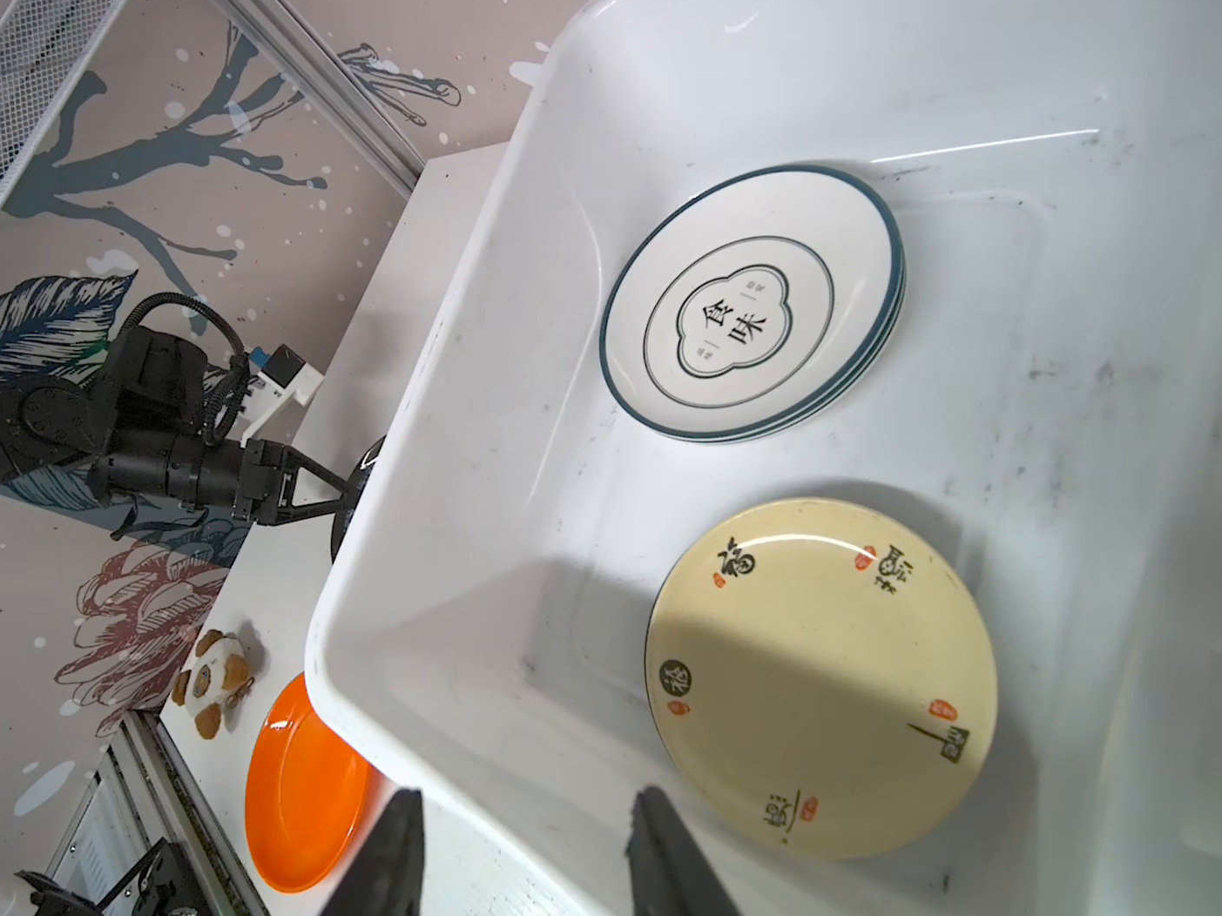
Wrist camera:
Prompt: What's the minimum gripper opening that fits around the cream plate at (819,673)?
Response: 14.8 cm

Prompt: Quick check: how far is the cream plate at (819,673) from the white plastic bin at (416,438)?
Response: 23.1 cm

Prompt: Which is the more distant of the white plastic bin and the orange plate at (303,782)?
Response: the orange plate

